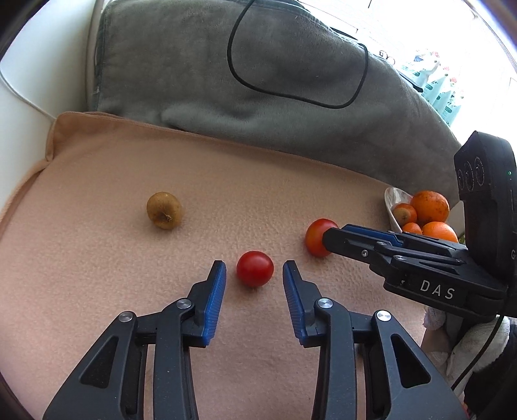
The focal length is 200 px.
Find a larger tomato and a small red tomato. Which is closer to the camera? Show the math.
Larger tomato: at (319, 236), depth ≈ 15.7 cm
Small red tomato: at (254, 268), depth ≈ 12.5 cm
Compare the depths: 12.5 < 15.7
Closer to the camera: small red tomato
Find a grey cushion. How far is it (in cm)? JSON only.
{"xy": [258, 80], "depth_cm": 17.9}
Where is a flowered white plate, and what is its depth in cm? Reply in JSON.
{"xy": [395, 200], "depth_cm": 25.7}
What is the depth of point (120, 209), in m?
0.14
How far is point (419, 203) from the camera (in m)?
0.22
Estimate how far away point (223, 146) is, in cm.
23.3
